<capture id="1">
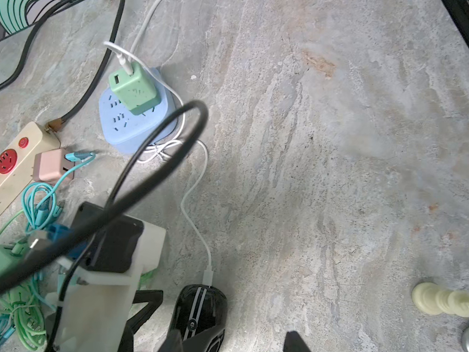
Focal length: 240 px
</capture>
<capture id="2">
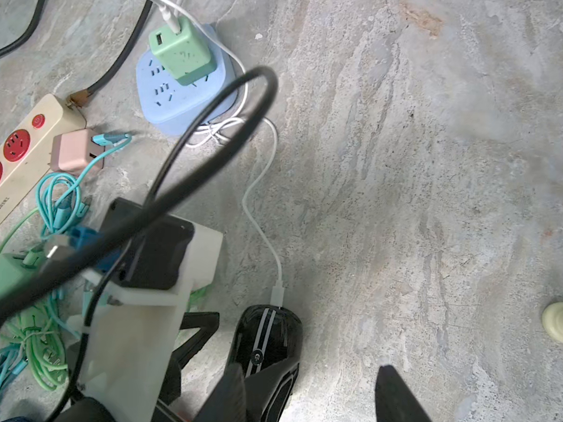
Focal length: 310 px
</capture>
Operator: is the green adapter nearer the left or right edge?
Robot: left
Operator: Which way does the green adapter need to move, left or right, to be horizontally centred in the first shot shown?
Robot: right
